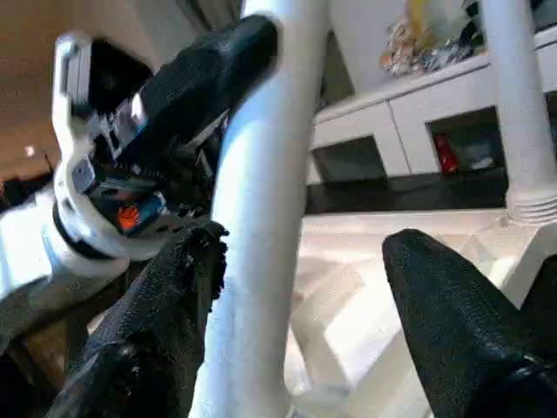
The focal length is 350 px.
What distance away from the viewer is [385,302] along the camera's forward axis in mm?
373

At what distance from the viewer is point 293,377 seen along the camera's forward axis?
31.4 centimetres

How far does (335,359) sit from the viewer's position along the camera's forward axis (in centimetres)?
31.6

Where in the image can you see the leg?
(261, 226)
